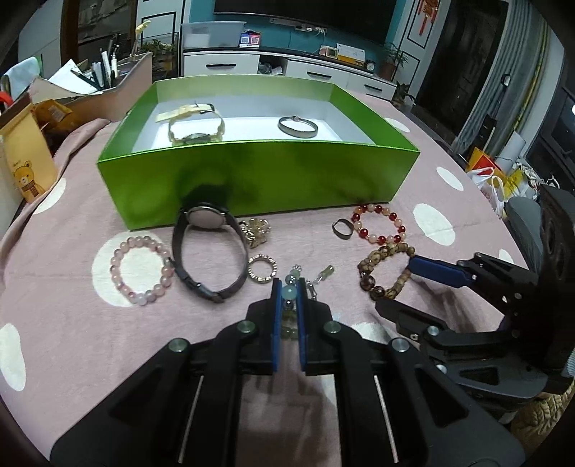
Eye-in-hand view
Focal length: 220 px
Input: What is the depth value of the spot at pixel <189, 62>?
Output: approx. 1212 mm
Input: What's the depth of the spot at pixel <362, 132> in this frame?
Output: approx. 264 mm
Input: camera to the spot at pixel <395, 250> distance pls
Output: approx. 189 mm
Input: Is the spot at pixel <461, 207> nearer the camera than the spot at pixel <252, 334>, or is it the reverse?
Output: the spot at pixel <252, 334>
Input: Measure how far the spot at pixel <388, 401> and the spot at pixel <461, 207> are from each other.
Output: approx. 356 mm
